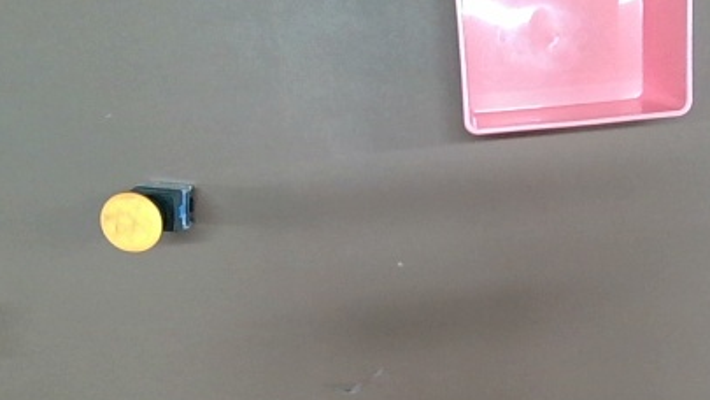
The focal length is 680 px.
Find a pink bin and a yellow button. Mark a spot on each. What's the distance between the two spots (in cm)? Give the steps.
Pink bin: at (572, 25), depth ≈ 48.0 cm
Yellow button: at (128, 218), depth ≈ 43.1 cm
Difference across the image ≈ 32.6 cm
Depth difference = 48.0 - 43.1 = 4.9 cm
Straight-line distance = √(difference across the image² + depth difference²) = √(32.6² + 4.9²) = 33.0 cm
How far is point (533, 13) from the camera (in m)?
0.48
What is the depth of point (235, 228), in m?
0.51
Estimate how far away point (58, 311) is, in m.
0.53
